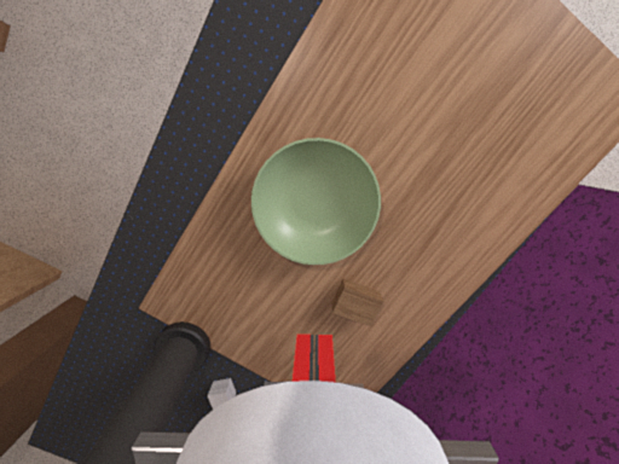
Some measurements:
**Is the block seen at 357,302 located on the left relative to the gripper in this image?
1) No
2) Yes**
1)

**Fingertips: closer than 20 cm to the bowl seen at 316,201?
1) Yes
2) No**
2)

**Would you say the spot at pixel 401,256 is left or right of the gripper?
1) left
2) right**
2)

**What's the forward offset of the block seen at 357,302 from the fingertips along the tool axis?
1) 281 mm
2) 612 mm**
1)

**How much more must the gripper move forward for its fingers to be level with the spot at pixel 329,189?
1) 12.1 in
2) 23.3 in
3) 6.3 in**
1)

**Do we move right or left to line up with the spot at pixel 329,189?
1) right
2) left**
1)

